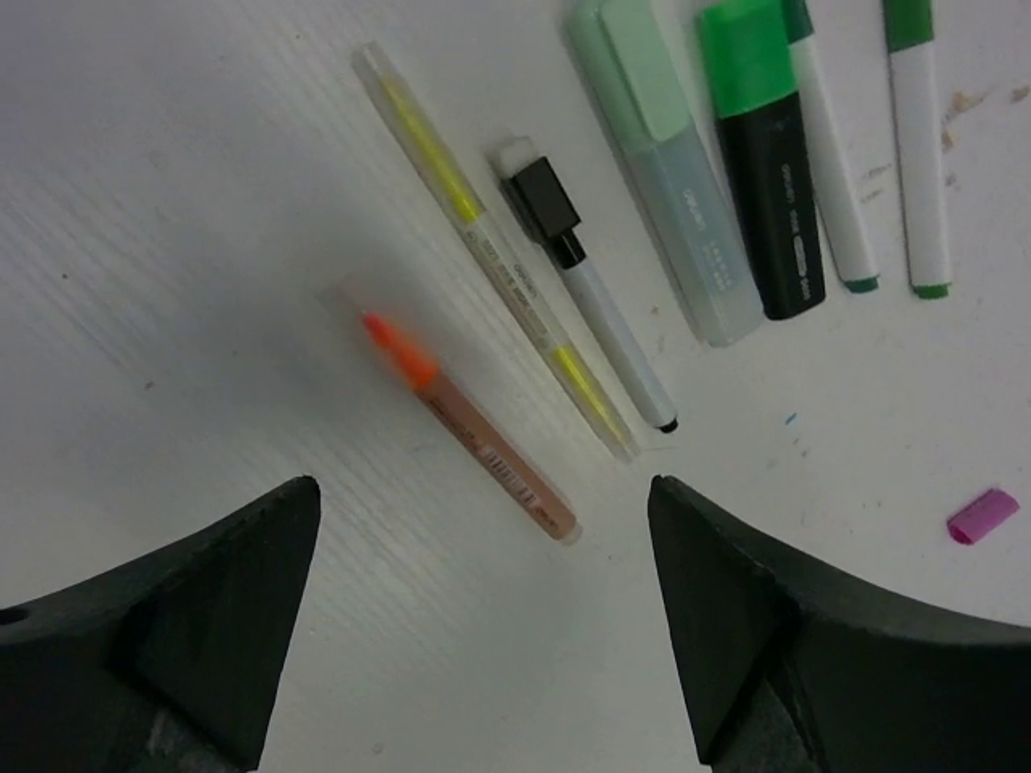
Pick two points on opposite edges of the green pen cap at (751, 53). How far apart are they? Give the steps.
Physical size ~ 2.5 cm
Edges: (704, 63), (786, 46)
Apparent size = sqrt((786 - 704)**2 + (63 - 46)**2) = 84 px
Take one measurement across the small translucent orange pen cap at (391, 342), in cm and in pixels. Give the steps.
Physical size ~ 2.8 cm
Edges: (363, 314), (430, 381)
Apparent size = sqrt((430 - 363)**2 + (381 - 314)**2) = 95 px
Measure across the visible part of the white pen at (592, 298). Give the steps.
Physical size ~ 11.1 cm
Edges: (507, 142), (666, 432)
Apparent size = sqrt((666 - 507)**2 + (432 - 142)**2) = 331 px
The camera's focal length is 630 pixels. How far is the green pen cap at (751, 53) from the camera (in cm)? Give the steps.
Distance = focal length * physical size / apparent size = 630 * 2.5 / 84 = 18.8 cm
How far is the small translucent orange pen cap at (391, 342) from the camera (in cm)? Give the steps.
Distance = focal length * physical size / apparent size = 630 * 2.8 / 95 = 18.6 cm
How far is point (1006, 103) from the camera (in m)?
0.240
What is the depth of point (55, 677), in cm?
6.4
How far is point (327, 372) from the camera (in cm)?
19.1
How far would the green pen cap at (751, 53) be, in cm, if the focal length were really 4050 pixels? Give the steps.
Distance = focal length * physical size / apparent size = 4050 * 2.5 / 84 = 120.5 cm
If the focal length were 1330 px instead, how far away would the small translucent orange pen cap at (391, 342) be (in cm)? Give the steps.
Distance = focal length * physical size / apparent size = 1330 * 2.8 / 95 = 39.2 cm
